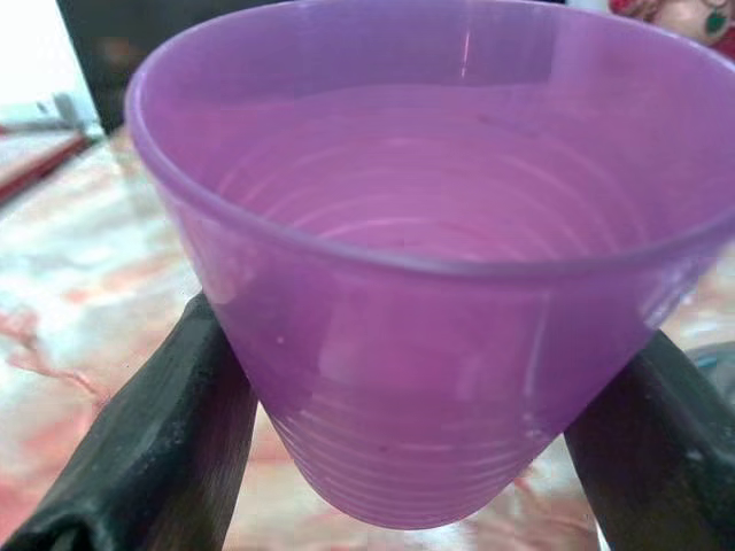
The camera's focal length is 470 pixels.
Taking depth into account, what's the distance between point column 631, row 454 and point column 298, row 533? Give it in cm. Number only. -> 14.5
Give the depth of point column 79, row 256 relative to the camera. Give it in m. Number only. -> 0.359
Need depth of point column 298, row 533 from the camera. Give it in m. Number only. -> 0.171
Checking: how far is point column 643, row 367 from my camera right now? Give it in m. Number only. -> 0.064
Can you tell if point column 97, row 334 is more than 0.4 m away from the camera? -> Nope.
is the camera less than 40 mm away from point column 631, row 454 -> Nope.
